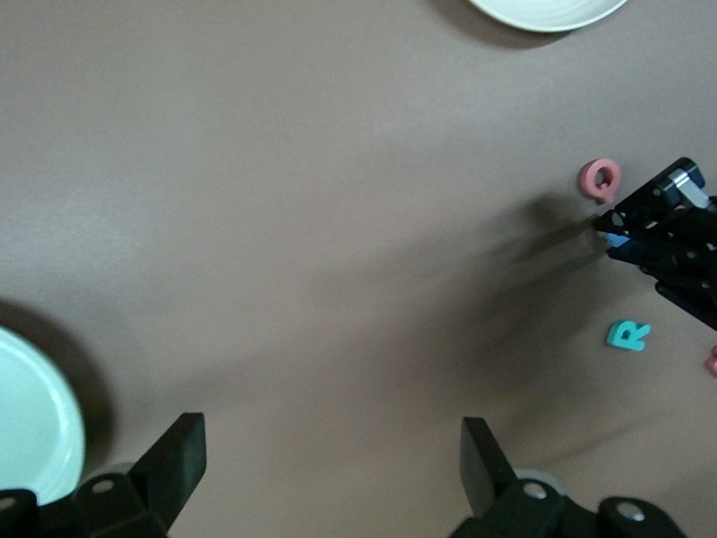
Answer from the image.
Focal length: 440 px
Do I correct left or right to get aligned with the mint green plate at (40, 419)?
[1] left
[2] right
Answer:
[1]
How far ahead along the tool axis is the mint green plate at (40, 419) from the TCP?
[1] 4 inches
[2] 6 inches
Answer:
[2]
